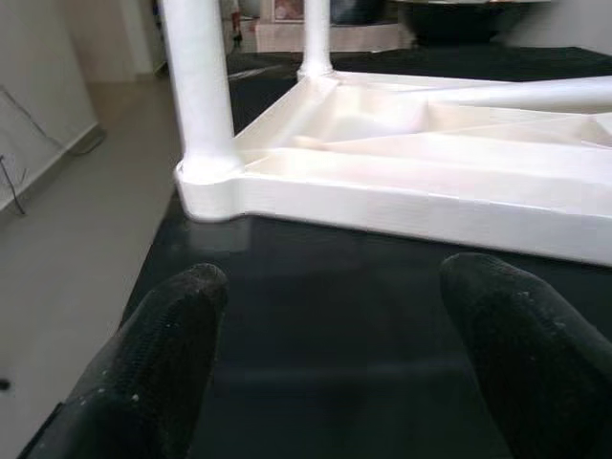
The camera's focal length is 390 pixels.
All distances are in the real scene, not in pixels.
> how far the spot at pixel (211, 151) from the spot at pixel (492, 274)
Just about 21.0 centimetres.
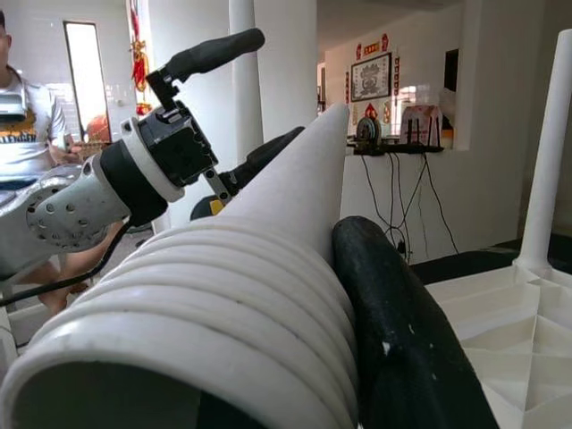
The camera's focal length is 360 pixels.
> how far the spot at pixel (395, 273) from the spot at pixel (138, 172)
Just about 19.5 centimetres.
